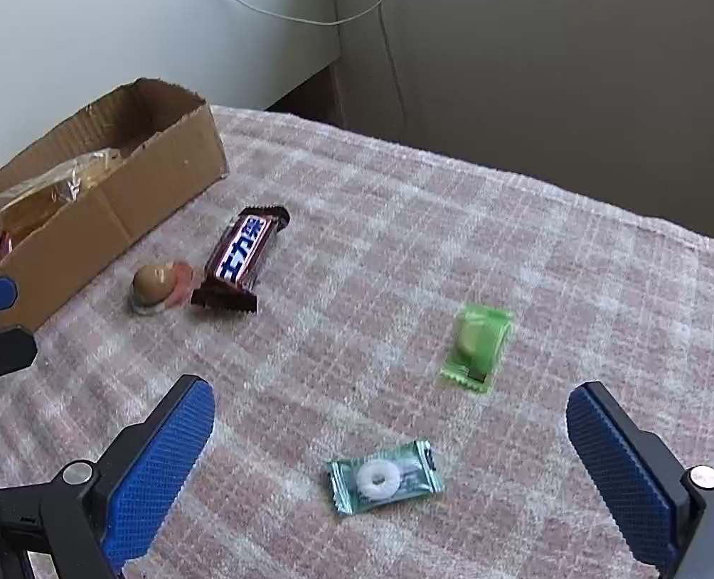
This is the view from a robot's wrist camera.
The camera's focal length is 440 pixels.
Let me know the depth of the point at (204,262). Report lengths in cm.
27.4
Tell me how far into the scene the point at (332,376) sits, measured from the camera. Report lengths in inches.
8.4
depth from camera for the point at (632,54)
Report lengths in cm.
45.0
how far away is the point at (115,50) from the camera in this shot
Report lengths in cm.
39.7
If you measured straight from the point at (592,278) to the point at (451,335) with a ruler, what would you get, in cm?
9.0
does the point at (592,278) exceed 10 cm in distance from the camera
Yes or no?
yes
